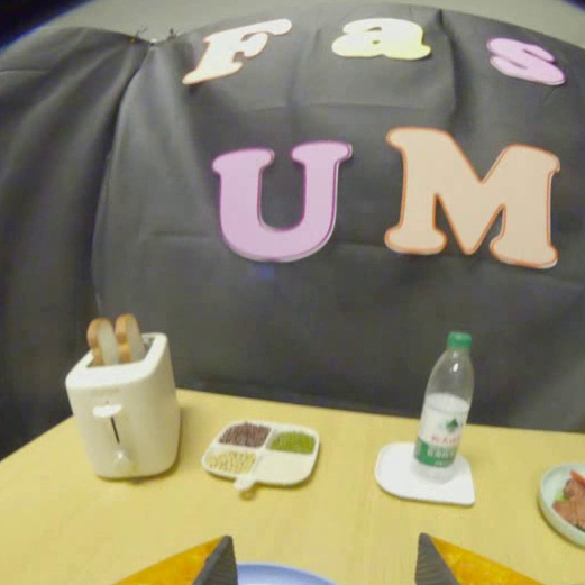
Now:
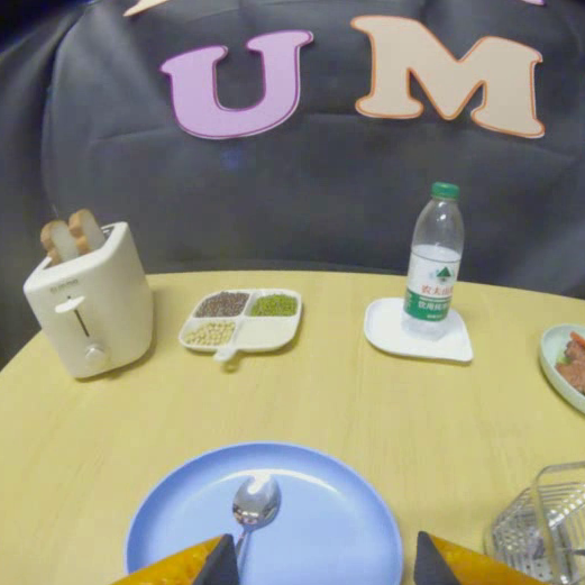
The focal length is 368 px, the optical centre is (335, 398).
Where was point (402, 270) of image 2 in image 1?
[415, 416]
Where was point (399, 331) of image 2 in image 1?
[407, 475]
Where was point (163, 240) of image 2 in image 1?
[195, 355]
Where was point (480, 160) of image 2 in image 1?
[495, 293]
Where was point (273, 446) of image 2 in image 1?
[280, 568]
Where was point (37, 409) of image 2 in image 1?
[57, 493]
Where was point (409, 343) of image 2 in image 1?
[416, 486]
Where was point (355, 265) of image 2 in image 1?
[371, 406]
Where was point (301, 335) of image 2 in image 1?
[316, 473]
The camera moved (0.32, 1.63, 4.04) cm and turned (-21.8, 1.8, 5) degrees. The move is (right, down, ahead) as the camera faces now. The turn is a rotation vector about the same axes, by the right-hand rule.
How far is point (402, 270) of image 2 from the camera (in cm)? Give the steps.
In image 1: (415, 416)
Lens distortion: too large to triangulate
Depth by eye: about 64.8 cm
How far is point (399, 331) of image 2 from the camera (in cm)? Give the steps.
In image 1: (407, 475)
Lens distortion: too large to triangulate
Depth by eye: about 47.1 cm
